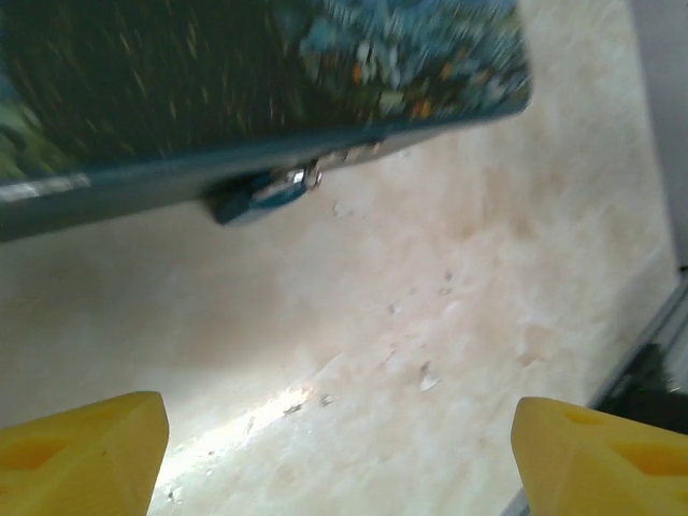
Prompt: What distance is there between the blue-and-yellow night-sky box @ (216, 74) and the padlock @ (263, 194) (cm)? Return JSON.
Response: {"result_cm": 5.3}

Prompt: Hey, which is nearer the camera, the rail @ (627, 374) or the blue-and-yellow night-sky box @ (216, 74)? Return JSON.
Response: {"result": "blue-and-yellow night-sky box"}

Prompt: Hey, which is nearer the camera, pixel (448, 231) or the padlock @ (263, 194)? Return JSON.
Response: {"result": "padlock @ (263, 194)"}

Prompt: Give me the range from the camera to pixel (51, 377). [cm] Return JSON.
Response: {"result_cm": 11.8}

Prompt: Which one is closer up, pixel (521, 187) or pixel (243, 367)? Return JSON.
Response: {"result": "pixel (243, 367)"}

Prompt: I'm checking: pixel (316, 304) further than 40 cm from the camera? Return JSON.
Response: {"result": false}

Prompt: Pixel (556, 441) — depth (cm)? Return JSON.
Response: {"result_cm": 7.7}

